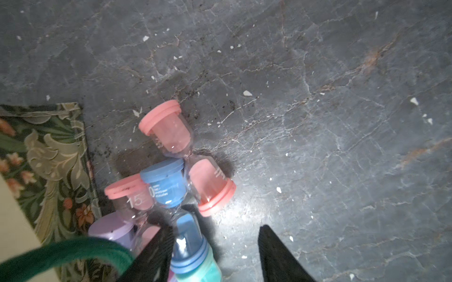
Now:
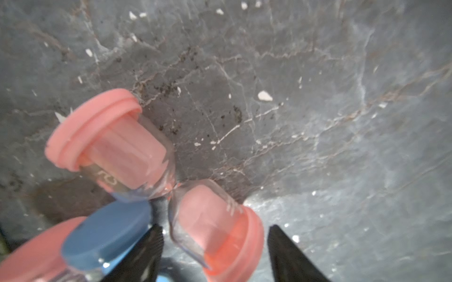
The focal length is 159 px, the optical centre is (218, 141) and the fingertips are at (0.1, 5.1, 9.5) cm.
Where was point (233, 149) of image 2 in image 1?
[230, 126]
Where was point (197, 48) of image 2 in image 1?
[208, 71]
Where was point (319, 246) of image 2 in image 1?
[297, 196]
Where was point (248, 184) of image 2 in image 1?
[242, 149]
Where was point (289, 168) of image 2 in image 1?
[267, 137]
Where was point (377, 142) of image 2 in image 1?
[324, 117]
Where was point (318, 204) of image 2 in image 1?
[291, 162]
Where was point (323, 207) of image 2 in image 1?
[295, 165]
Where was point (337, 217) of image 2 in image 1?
[306, 173]
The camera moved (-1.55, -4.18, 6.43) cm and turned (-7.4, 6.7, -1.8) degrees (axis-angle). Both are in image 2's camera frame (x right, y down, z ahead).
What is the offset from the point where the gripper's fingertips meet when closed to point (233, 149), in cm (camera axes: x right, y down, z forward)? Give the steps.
Match in image 1: (230, 126)
Lens distortion: small
With the camera's turn undone = (230, 126) rotated by (7.4, -6.7, 1.8) degrees = (212, 105)
Shift in y = 105 - 149 = -44 px
Pixels from centre = 105 - 141 = -36 px
Depth = (focal length * move down - pixels from centre * move ahead) / shift = (159 * (-4.18) - (-36) * 6.43) / (-44) = (-664.62 - (-231.48)) / (-44) = -433.14 / (-44) = 9.8 cm
Right of the camera = (x - centre x) * depth / focal length = (233 - 218) * 9.8 / 159 = 0.9 cm
Down from the camera = (y - centre y) * depth / focal length = (149 - 141) * 9.8 / 159 = 0.5 cm
Offset = (right, down, depth) - fingertips = (0.9, 0.5, 9.8) - (0.1, 5.1, 9.5) = (0.8, -4.6, 0.3) cm
If I closed now, would that point be between the fingertips? no
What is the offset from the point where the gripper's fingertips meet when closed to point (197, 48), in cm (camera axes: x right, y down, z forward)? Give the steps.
Match in image 1: (208, 71)
Lens distortion: small
With the camera's turn undone = (208, 71) rotated by (7.4, -6.7, 1.8) degrees = (190, 43)
Shift in x = 190 - 197 = -7 px, too small to triangulate
Depth ≈ 9.0 cm
Right of the camera ≈ -1.2 cm
Down from the camera ≈ -4.9 cm
Offset = (right, down, depth) - fingertips = (-1.2, -4.9, 9.0) - (0.1, 5.1, 9.5) = (-1.3, -10.0, -0.5) cm
If I closed now, would that point be between the fingertips? no
